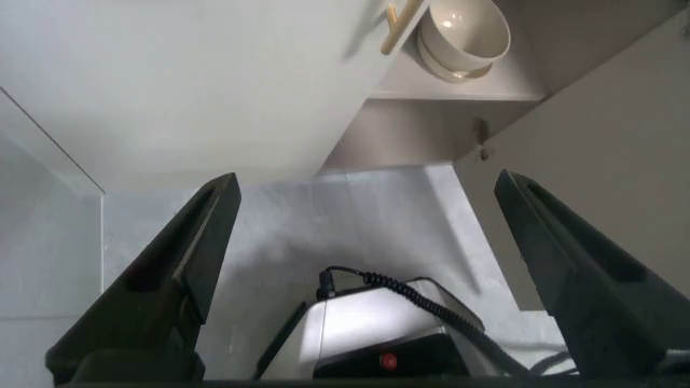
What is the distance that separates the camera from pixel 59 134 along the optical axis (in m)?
0.38

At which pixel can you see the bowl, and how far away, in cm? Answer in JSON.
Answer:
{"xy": [465, 37], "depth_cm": 59.8}

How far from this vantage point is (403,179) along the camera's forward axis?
966mm

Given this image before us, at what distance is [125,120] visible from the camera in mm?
386

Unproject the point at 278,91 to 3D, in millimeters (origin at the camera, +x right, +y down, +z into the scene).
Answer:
(-76, -124, 403)

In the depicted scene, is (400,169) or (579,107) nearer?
(579,107)

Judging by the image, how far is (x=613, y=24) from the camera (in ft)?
1.77

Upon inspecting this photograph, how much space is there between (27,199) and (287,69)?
344 millimetres

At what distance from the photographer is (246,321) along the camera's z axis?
75.6cm

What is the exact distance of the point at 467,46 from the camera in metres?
0.60

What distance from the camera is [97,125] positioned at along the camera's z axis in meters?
0.38

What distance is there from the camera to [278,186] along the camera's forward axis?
0.84 metres

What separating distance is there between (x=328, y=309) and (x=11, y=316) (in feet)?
1.28

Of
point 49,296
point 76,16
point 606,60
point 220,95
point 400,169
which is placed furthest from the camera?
point 400,169

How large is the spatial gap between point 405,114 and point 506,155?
265 mm

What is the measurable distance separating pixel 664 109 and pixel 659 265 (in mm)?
247

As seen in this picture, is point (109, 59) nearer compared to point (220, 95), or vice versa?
point (109, 59)

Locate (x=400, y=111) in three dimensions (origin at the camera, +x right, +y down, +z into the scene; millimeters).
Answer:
(143, -220, 887)
